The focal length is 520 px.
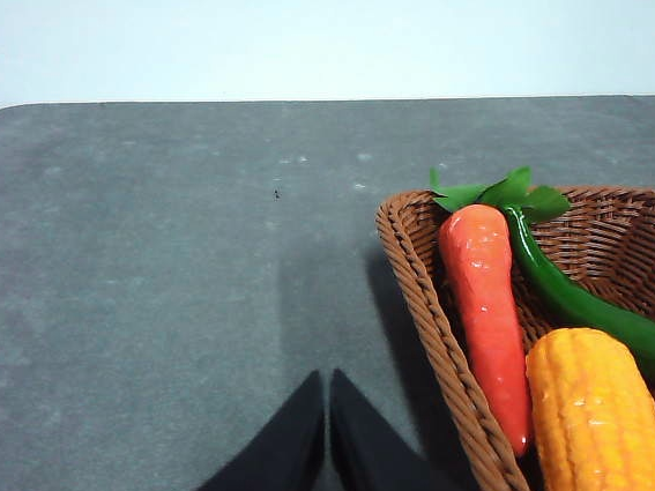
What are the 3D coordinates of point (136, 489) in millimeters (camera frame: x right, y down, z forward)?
(-83, 107, 230)

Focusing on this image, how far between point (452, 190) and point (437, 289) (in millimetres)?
65

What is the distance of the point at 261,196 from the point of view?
0.48 m

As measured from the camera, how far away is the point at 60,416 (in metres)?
0.26

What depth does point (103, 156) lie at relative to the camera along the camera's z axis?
0.55 meters

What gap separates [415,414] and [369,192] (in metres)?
0.26

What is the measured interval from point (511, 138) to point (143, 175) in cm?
41.4

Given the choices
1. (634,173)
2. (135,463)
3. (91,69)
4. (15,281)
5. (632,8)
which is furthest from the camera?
(632,8)

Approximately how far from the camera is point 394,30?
27.54 inches

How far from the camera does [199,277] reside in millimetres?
368

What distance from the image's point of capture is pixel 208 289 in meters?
0.36

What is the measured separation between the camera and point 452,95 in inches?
29.97

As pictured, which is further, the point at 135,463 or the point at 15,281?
the point at 15,281

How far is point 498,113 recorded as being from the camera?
0.71m

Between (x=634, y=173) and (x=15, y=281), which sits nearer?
(x=15, y=281)

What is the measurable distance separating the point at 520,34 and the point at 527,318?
544mm

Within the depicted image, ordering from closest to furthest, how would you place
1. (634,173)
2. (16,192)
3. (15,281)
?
1. (15,281)
2. (16,192)
3. (634,173)

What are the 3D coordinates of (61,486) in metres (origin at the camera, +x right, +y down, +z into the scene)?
(-0.116, 0.106, 0.230)

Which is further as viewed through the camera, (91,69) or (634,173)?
(91,69)

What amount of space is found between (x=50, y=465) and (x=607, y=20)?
0.82 meters

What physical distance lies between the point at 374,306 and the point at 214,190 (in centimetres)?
21.8

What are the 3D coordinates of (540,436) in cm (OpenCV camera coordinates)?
(8.5, 7.6, 20.8)

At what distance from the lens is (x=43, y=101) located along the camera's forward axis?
69.2cm
